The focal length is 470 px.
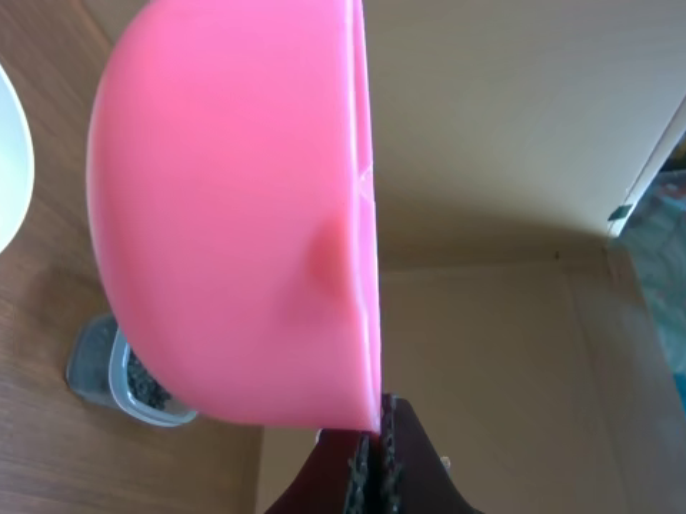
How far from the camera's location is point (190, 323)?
7.0 cm

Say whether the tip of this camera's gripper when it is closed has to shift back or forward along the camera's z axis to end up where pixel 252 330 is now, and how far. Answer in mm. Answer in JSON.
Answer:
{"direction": "back", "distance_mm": 26}

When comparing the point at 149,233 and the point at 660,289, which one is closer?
the point at 149,233

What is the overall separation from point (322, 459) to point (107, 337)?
1.481 feet

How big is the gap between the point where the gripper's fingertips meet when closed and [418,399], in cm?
83.6

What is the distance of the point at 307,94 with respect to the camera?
65 millimetres

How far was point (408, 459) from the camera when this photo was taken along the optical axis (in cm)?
6.7

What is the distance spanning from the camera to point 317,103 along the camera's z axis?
65mm

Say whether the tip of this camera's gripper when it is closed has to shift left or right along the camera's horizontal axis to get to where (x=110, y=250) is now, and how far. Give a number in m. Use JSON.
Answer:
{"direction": "left", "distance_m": 0.041}

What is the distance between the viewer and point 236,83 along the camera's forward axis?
6.7 centimetres

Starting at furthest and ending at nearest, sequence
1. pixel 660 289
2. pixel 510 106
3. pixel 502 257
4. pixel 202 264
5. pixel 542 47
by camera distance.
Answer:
1. pixel 660 289
2. pixel 502 257
3. pixel 510 106
4. pixel 542 47
5. pixel 202 264

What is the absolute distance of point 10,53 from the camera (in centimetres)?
43.6

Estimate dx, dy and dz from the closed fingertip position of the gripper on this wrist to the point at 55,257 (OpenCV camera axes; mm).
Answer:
(-282, -33, 370)

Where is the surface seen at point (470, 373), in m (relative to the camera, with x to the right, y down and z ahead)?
(0.250, 0.227, 0.883)

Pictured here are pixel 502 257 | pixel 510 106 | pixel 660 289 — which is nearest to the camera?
pixel 510 106

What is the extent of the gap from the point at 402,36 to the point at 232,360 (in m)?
0.559

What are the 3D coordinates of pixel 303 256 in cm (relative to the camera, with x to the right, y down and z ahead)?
(-0.5, 0.0, 6.5)

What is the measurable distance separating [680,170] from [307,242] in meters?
3.439

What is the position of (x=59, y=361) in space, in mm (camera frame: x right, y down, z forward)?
(-269, 100, 461)

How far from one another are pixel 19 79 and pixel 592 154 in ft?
2.433

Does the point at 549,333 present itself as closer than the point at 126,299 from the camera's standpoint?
No

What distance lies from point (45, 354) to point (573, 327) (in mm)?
844

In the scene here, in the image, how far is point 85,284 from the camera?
1.644 ft

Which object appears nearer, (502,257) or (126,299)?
(126,299)

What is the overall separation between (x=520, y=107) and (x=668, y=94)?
0.201 m

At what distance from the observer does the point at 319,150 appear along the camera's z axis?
6.4 centimetres

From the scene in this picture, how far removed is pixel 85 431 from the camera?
0.483 meters
